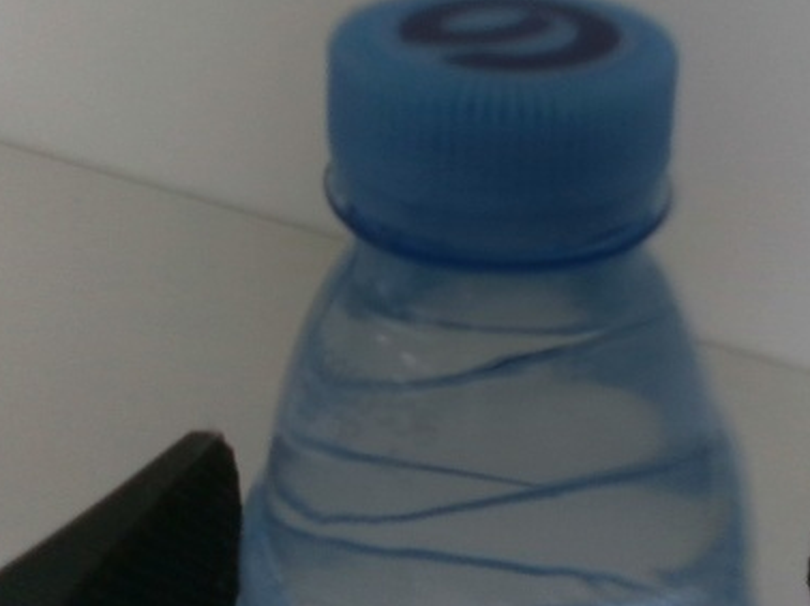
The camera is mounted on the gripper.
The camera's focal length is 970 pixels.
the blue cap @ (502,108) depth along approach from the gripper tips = 22.2 cm
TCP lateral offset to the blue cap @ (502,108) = left: 0.2 cm
